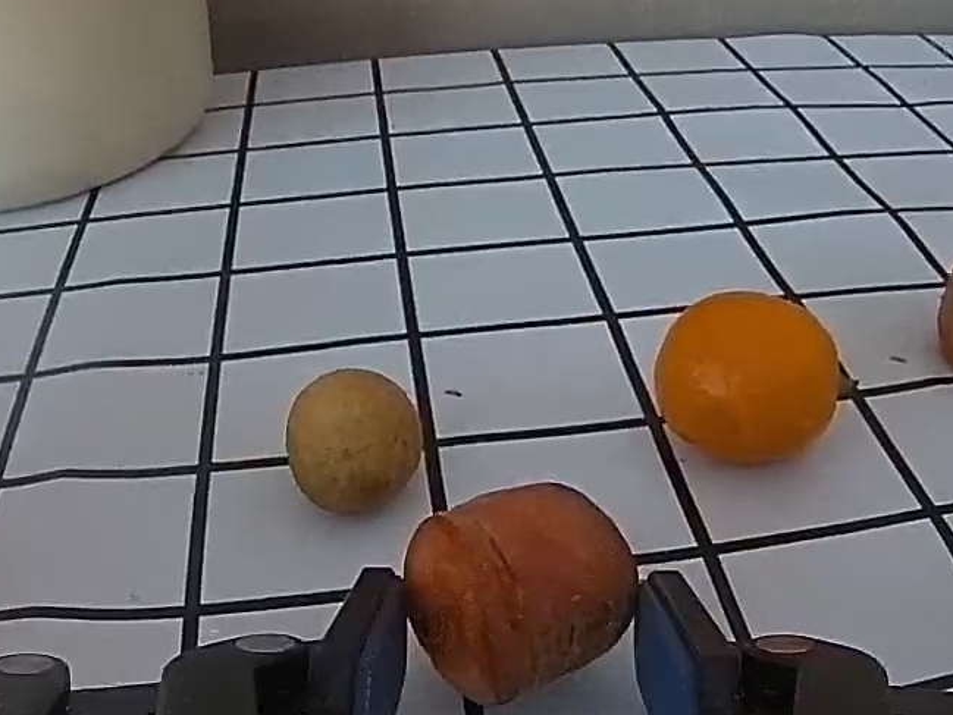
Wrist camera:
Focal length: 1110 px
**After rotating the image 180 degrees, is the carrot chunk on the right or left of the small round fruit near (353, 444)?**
left

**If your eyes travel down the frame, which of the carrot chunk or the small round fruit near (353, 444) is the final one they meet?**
the carrot chunk

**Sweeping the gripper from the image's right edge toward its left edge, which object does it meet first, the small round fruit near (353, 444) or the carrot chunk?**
the carrot chunk

